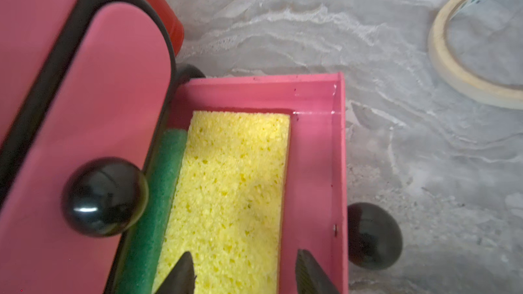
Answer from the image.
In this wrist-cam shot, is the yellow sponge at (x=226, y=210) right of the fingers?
No.

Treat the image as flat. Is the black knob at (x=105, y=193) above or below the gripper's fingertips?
Above.

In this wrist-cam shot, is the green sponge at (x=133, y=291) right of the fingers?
No.

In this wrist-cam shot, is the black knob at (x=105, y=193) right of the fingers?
No.

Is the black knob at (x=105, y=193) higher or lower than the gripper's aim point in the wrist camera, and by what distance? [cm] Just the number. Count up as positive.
+3.2

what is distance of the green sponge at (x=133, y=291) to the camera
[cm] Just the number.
13.5

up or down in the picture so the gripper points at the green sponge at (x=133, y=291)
down

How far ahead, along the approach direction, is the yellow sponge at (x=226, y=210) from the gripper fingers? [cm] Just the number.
4.7

